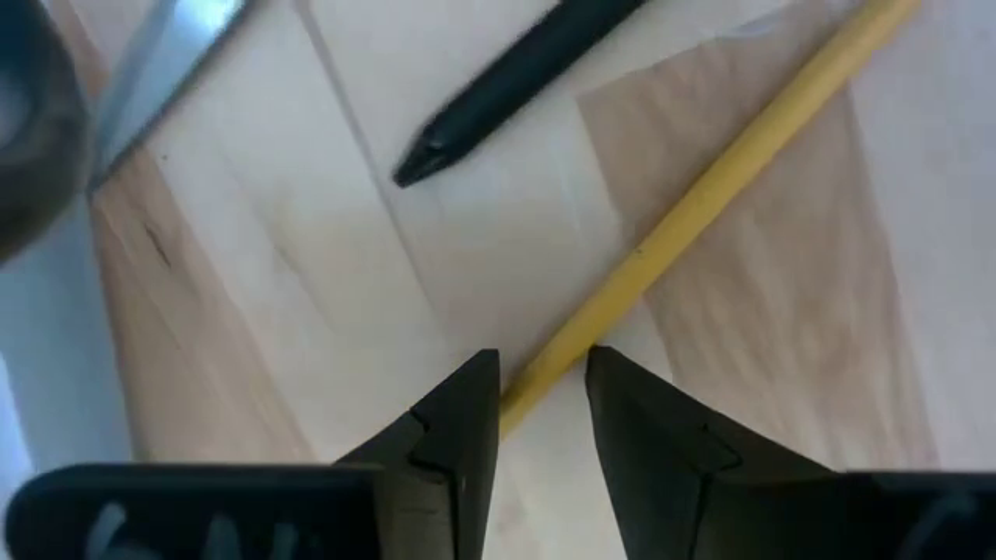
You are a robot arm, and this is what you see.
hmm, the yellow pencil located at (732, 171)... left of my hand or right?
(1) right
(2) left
1
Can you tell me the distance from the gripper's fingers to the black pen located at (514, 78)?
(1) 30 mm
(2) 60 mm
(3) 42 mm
2
